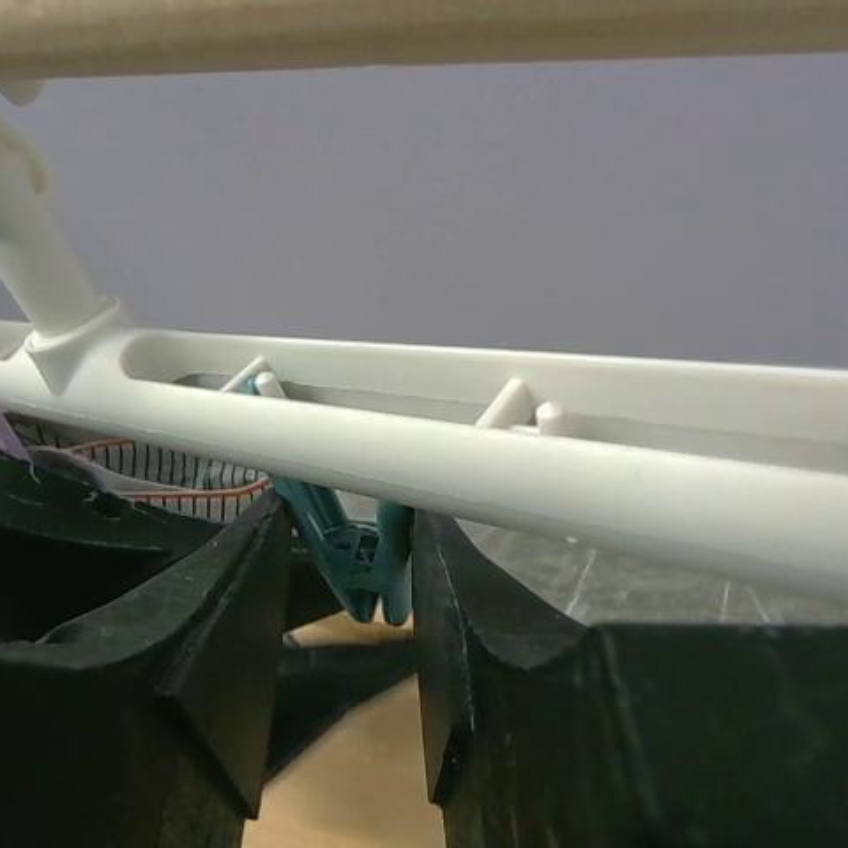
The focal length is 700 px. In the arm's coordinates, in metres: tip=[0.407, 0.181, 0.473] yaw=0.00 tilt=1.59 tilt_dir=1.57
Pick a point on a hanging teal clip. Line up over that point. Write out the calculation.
Hanging teal clip: pixel (359, 543)
Going straight down, the gripper lands at: (349, 506)
Error right in the image ≈ 0.003 m
Error up in the image ≈ -0.009 m
Image right, in the arm's axes = (cos(yaw), sin(yaw)) = (cos(0.00), sin(0.00)) = (1.000, 0.000)
Image up, in the arm's axes = (-sin(yaw), cos(yaw)) = (0.000, 1.000)
Move = error right · image right + error up · image up = 0.003 · (1.000, 0.000) + (-0.009) · (0.000, 1.000) = (0.003, -0.009) m
Target = tip + move = (0.407, 0.181) + (0.003, -0.009) = (0.410, 0.172) m
Length of the move = √(0.003² + (-0.009)²) = 0.009 m
Lined up before moving (within 0.02 m)? 0.009 < 0.02, so yes
